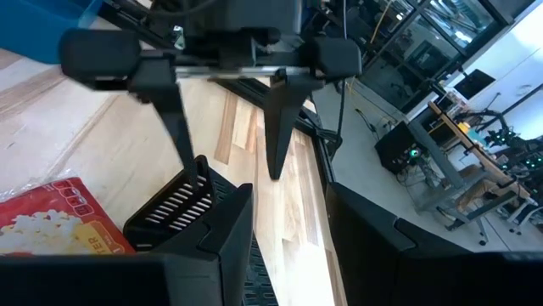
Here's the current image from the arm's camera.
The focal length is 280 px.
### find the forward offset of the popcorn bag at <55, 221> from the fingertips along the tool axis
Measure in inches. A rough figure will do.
about 3in

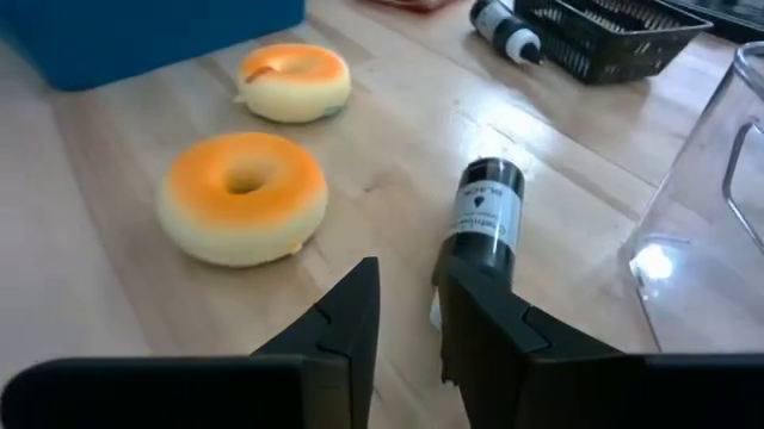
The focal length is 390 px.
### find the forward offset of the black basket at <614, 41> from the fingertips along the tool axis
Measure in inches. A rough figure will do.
about 10in

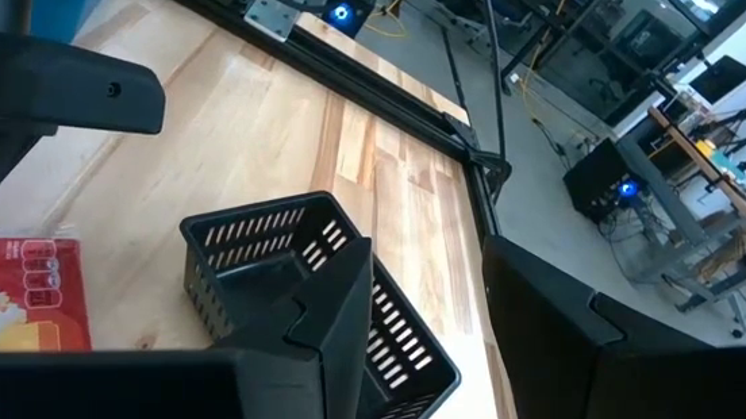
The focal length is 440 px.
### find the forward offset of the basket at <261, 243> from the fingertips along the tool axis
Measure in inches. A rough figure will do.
about 6in

